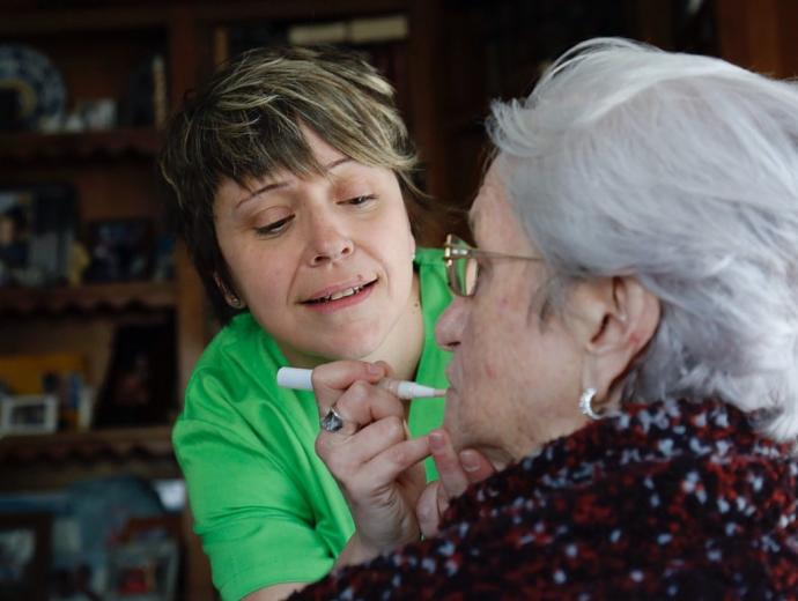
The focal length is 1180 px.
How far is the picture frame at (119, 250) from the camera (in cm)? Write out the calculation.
Edge pixels: (88, 250), (154, 250)
True size ≈ 22.4 cm
Size in the image = 154 - 88 = 66 px
Depth = focal length × true size / size in the image = 1180 × 22.4 / 66 = 400.5 cm
